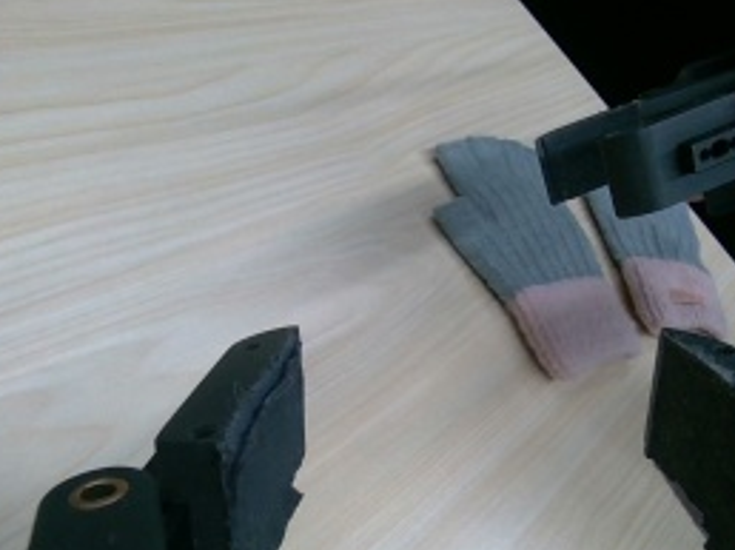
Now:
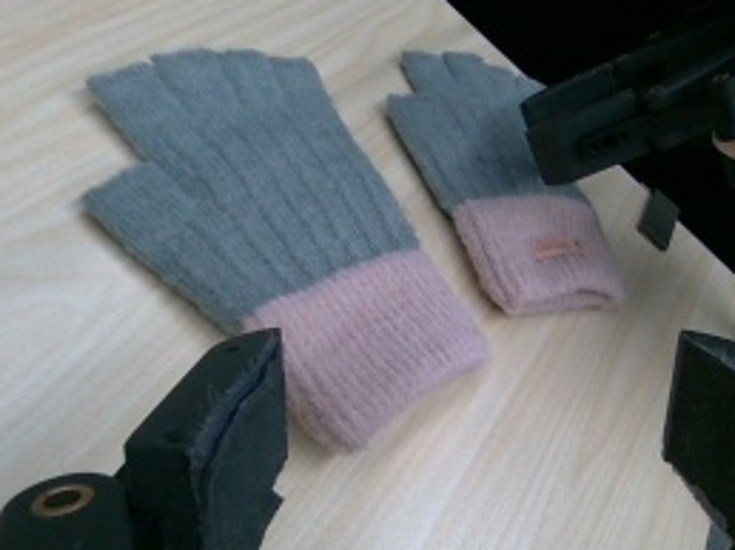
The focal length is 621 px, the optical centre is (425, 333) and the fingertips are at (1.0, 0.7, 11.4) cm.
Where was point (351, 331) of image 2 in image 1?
[570, 314]
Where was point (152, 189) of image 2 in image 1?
[467, 212]
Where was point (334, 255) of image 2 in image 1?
[559, 270]
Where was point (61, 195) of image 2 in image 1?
[420, 206]
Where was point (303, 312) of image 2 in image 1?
[545, 296]
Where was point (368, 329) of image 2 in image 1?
[579, 315]
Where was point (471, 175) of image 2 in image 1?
[635, 240]
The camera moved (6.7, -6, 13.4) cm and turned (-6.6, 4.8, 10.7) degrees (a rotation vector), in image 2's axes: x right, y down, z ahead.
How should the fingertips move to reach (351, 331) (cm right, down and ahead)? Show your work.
Match in image 1: (570, 314)
Lens distortion: small
With the camera's turn undone = (570, 314) rotated by (6.6, -4.8, -10.7) degrees = (505, 221)
Shift in x = 505 − 351 = 154 px
Pixels from centre = 505 − 425 = 80 px
Depth = (focal length × move right − pixels from centre × move ahead) / shift = (621 × 6.7 − 80 × 13.4) / 154 = (4160.7 − 1072) / 154 = 3088.7 / 154 = 20.1 cm
Right of the camera = (x − centre x) × depth / focal length = (351 − 425) × 20.1 / 621 = -2.4 cm
Down from the camera = (y − centre y) × depth / focal length = (331 − 333) × 20.1 / 621 = -0.1 cm
From the fingertips = (right, down, depth) − fingertips = (-2.4, -0.1, 20.1) − (1.0, 0.7, 11.4) = (-3.4, -0.8, 8.7) cm
Between the fingers? no
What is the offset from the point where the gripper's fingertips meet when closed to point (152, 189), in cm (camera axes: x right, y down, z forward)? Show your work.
Match in image 1: (467, 212)
Lens distortion: small
With the camera's turn undone = (467, 212) rotated by (6.6, -4.8, -10.7) degrees = (385, 135)
Shift in x = 385 − 152 = 233 px
Pixels from centre = 385 − 425 = -40 px
Depth = (focal length × move right − pixels from centre × move ahead) / shift = (621 × 6.7 − (-40) × 13.4) / 233 = (4160.7 − (-536)) / 233 = 4696.7 / 233 = 20.2 cm
Right of the camera = (x − centre x) × depth / focal length = (152 − 425) × 20.2 / 621 = -8.9 cm
Down from the camera = (y − centre y) × depth / focal length = (189 − 333) × 20.2 / 621 = -4.7 cm
From the fingertips = (right, down, depth) − fingertips = (-8.9, -4.7, 20.2) − (1.0, 0.7, 11.4) = (-9.9, -5.4, 8.8) cm
Between the fingers? no
